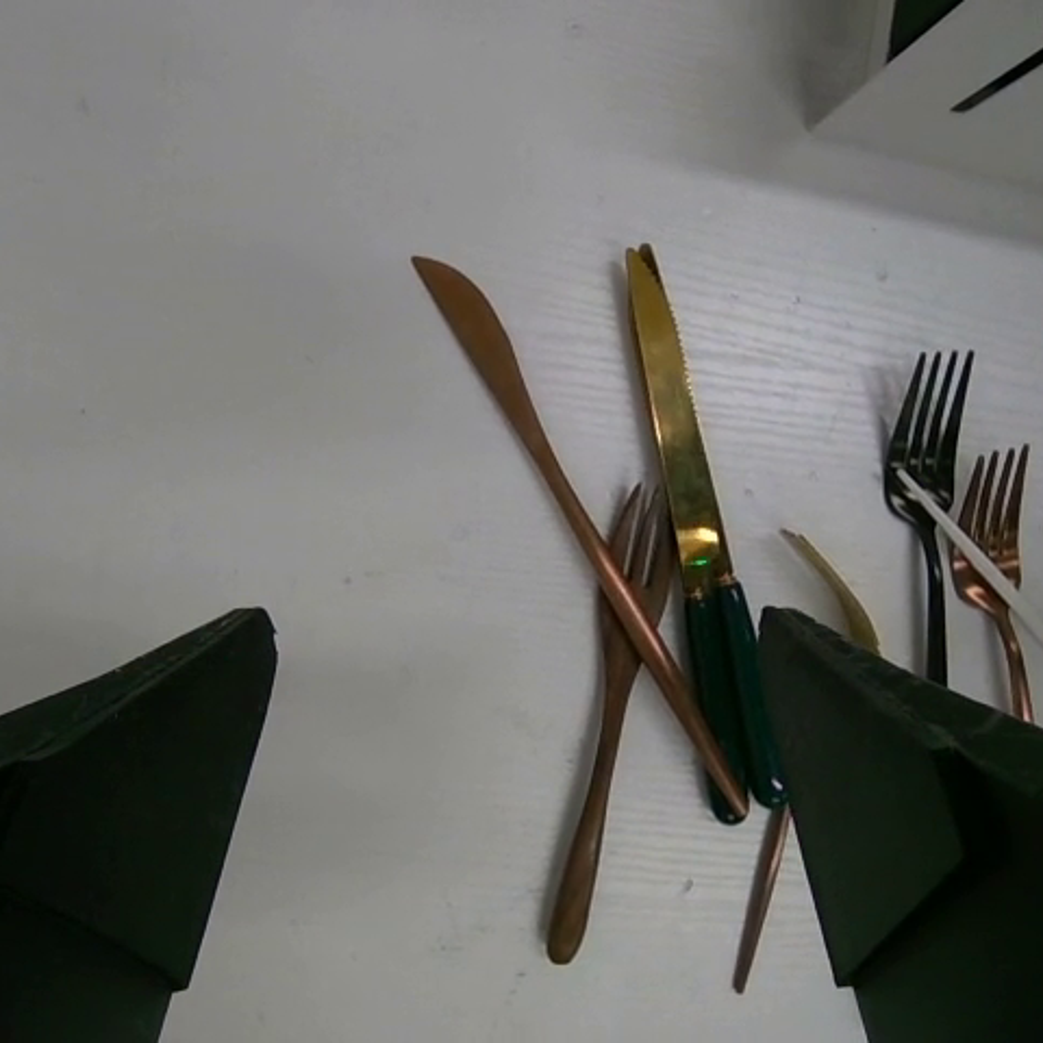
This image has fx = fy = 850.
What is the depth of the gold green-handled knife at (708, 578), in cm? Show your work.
Physical span ≈ 18.9 cm
Endpoints: (643, 246), (750, 790)
Span in the image = sqrt((750 - 643)^2 + (790 - 246)^2) = 554 px
Depth = focal length * physical span / span in the image = 850 * 18.9 / 554 = 29.0 cm
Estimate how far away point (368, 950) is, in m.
0.284
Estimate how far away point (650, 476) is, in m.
0.289
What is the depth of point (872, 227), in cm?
29.7
